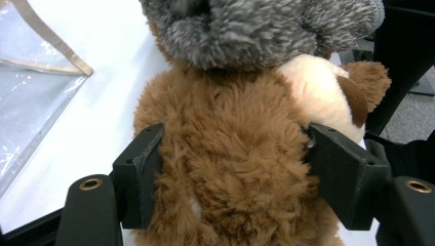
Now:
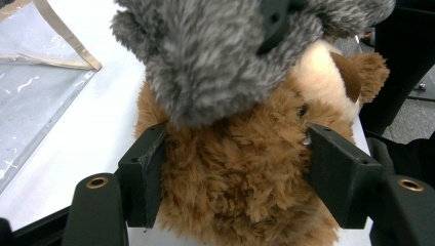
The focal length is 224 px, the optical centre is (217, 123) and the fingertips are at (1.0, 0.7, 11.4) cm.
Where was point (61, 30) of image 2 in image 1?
[48, 36]
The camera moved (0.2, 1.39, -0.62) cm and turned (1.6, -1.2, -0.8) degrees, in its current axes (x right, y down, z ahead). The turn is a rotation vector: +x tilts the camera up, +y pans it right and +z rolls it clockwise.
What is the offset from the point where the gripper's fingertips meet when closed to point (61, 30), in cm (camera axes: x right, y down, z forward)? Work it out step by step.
Same point in image 1: (48, 36)
Lens distortion: small
Without the rotation = (48, 36) rotated by (-1.6, 1.2, 0.8) degrees = (58, 42)
Disparity in y = 42 − 30 = 12 px
Pixels from centre = 42 − 123 = -81 px
Depth = (focal length × move down − pixels from centre × move ahead) / disparity = (224 × 1.39 − (-81) × (-0.62)) / 12 = (311.36 − 50.22) / 12 = 261.14 / 12 = 21.8 cm
Right of the camera ≈ -15.5 cm
Down from the camera ≈ -9.2 cm
Offset = (right, down, depth) − fingertips = (-15.5, -9.2, 21.8) − (1.0, 0.7, 11.4) = (-16.5, -9.9, 10.4) cm
Between the fingers? no
